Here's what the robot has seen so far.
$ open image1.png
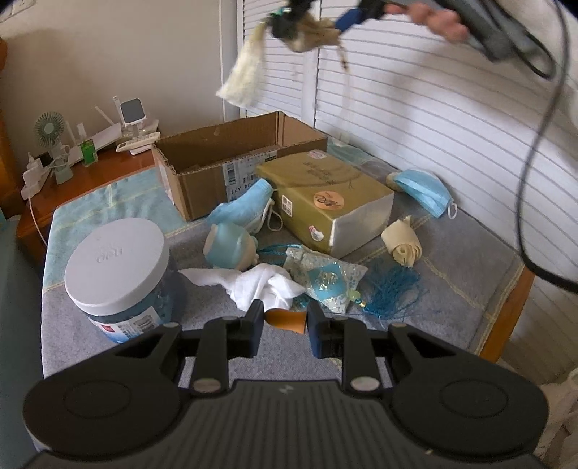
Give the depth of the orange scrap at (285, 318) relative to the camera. 5.5 in
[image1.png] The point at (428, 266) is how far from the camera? 10.6 in
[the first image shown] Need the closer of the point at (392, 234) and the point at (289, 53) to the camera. The point at (392, 234)
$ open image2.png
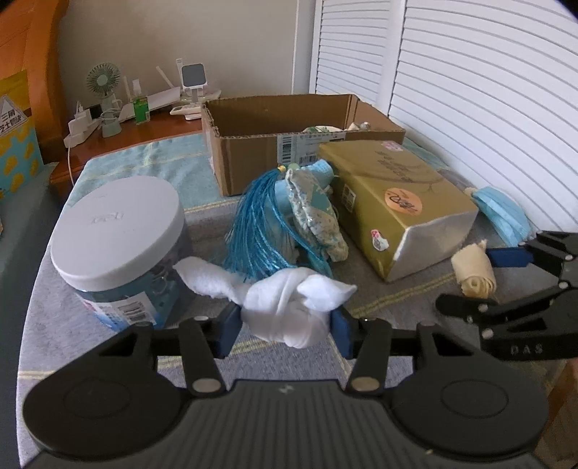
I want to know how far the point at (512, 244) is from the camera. 8.8 in
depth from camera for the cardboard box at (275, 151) 9.9 in
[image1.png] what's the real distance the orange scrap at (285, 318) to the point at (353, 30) 20.6 in
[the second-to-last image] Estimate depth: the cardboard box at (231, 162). 11.8 in
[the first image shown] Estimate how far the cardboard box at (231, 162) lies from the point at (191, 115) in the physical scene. 30.7 in
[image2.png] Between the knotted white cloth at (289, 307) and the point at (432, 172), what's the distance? 7.4 in
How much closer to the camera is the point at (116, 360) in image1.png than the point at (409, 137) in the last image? 15.9 in
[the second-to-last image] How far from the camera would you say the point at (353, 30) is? 15.1 in
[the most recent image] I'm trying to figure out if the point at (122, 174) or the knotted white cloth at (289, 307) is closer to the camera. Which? The knotted white cloth at (289, 307)
